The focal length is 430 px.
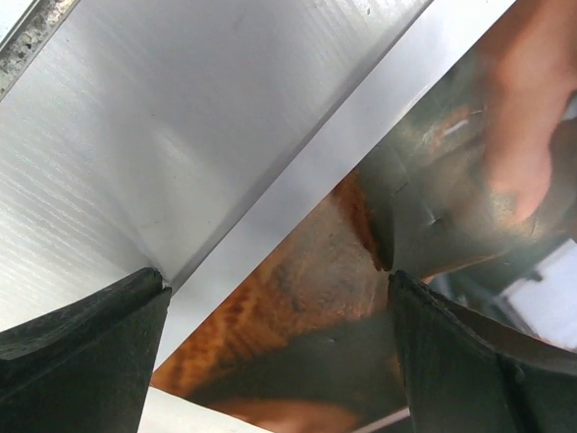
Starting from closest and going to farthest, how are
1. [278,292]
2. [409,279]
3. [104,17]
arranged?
[104,17], [409,279], [278,292]

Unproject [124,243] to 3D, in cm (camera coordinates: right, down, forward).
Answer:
(-5.5, 0.9, 14.2)

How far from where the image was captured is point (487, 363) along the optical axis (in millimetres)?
73

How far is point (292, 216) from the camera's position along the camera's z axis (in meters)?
0.14

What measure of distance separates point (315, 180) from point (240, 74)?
38mm

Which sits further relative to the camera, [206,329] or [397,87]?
[206,329]

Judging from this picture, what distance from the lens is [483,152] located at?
0.13 meters

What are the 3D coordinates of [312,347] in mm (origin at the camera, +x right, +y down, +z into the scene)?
(10, 54, 175)

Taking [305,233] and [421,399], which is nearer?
[421,399]

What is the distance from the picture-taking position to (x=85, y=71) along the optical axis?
0.11 metres

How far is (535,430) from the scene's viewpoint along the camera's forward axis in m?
0.06

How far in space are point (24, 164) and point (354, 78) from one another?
0.323 feet

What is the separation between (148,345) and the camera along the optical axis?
5.17 inches

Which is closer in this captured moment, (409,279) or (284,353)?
(409,279)

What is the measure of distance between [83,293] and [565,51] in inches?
6.66

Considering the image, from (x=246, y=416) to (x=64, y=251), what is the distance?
0.383 ft

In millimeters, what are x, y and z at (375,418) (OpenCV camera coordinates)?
(43, 100, 207)

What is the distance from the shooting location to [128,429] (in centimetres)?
11.6

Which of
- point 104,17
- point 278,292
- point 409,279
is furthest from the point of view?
point 278,292

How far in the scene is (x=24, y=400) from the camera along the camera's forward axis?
0.07 metres

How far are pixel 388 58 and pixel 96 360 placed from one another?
0.10m

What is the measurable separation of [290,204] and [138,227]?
50 mm

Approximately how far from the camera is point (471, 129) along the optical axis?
12.4 centimetres
